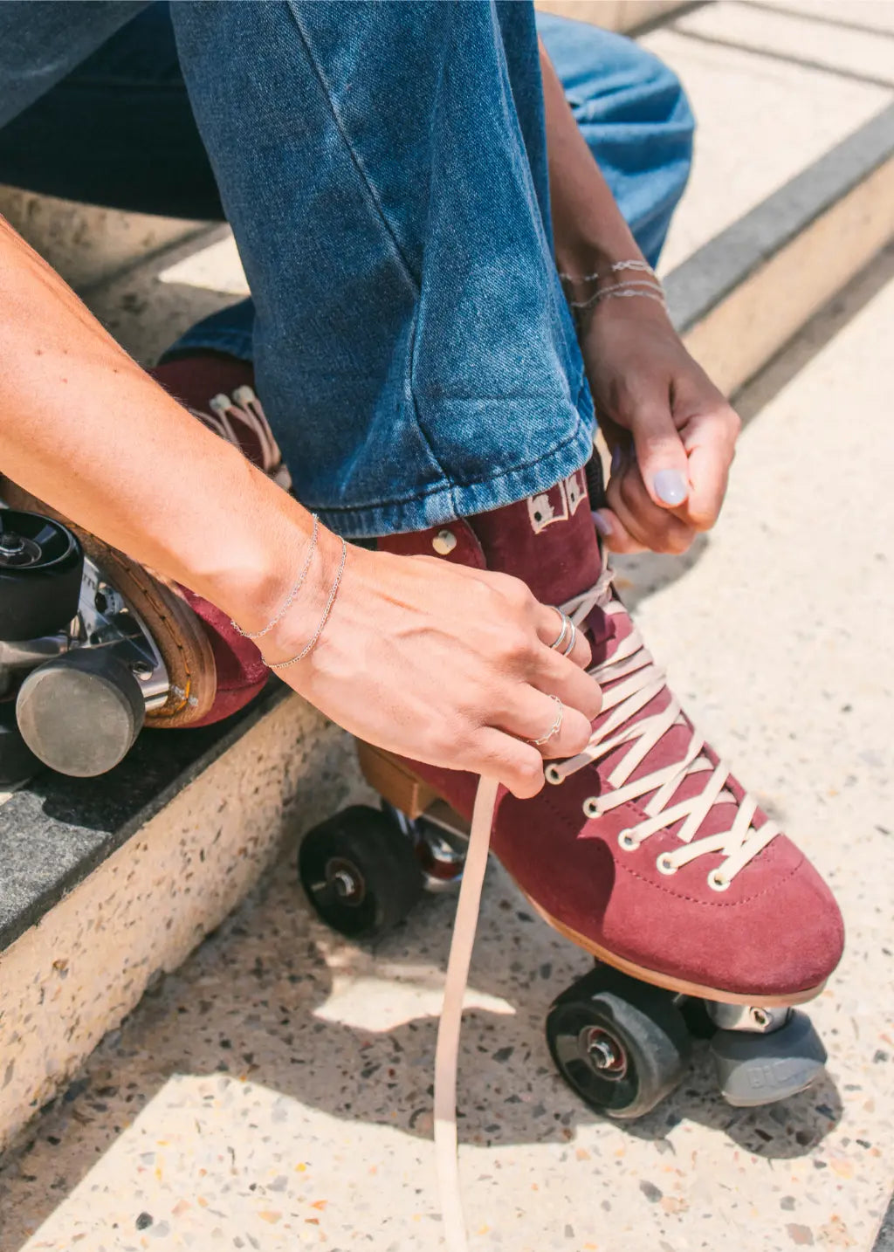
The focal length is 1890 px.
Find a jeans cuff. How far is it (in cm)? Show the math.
Pixel: (466, 495)
Edges: (333, 530), (591, 455)
Size in pixels = √((591 − 333)² + (530 − 455)²) = 269 px
Actual size ≈ 11.5 cm
Depth = focal length × actual size ÷ size in pixels = 1890 × 11.5 ÷ 269 = 80.8 cm
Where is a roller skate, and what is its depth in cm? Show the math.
Pixel: (608, 853)
Edges: (403, 537), (764, 1104)
Size in pixels = √((764 − 403)² + (1104 − 537)²) = 672 px
Actual size ≈ 31.0 cm
Depth = focal length × actual size ÷ size in pixels = 1890 × 31.0 ÷ 672 = 87.2 cm
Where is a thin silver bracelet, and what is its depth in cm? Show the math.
Pixel: (320, 620)
Edges: (283, 669), (347, 545)
Size in pixels = √((347 − 283)² + (669 − 545)²) = 140 px
Actual size ≈ 5.5 cm
Depth = focal length × actual size ÷ size in pixels = 1890 × 5.5 ÷ 140 = 74.2 cm
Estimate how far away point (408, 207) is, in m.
0.791
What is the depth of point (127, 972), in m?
0.916
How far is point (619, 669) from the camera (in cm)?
89.0
